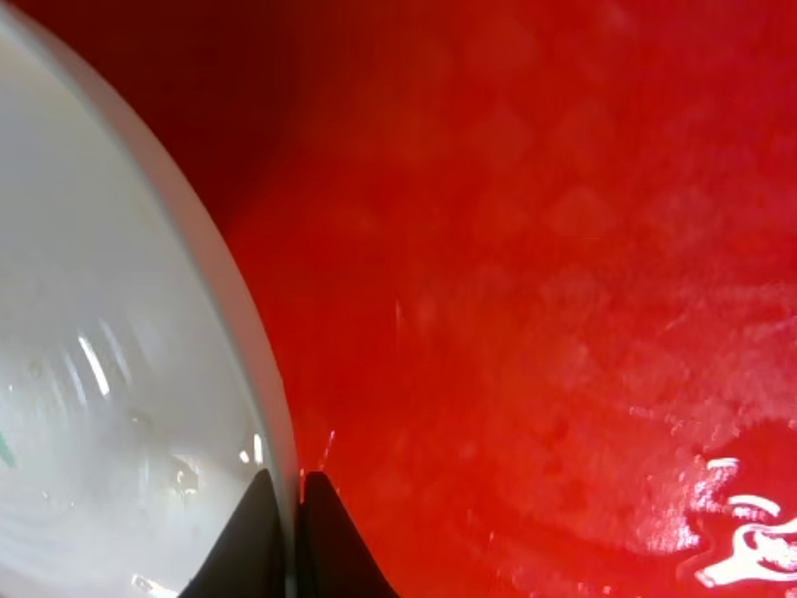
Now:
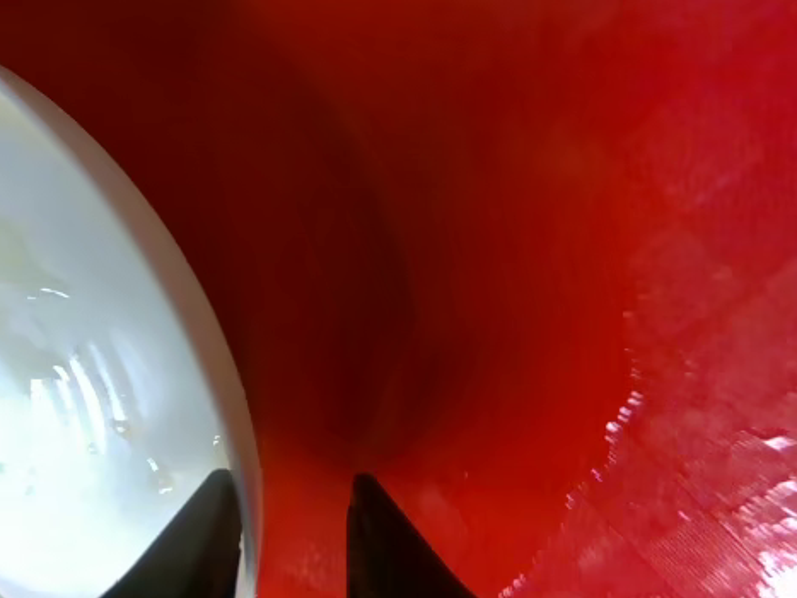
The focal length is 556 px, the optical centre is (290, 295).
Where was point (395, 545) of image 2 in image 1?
on the gripper
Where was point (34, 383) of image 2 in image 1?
[61, 353]
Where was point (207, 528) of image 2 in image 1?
on the gripper
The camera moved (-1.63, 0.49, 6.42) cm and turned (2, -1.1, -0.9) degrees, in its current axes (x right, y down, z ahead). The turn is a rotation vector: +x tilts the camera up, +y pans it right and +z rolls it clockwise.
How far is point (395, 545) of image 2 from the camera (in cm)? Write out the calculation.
Same point in image 1: it moves with the camera, so can't triangulate
Depth by eye ≈ 6.7 cm
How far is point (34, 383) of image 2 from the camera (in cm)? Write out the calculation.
Same point in image 1: (61, 353)
Lens distortion: small
Corrected for the turn = (61, 353) rotated by (-2, 1.1, 0.9) degrees = (71, 369)
Disparity in x = 71 - 34 = 37 px
Pixels from centre = 71 - 290 = -219 px
Depth = (focal length × move right - pixels from centre × move ahead) / disparity = (556 × (-1.63) - (-219) × 6.42) / 37 = (-906.28 - (-1405.98)) / 37 = 499.7 / 37 = 13.5 cm
